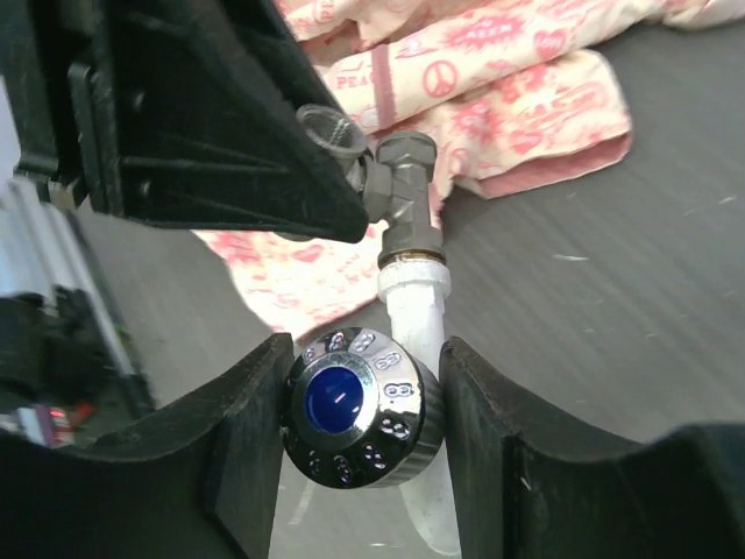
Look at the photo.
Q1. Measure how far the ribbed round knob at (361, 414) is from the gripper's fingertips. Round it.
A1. 4 centimetres

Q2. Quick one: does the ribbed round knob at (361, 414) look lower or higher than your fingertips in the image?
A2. lower

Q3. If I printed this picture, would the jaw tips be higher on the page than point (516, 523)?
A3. yes

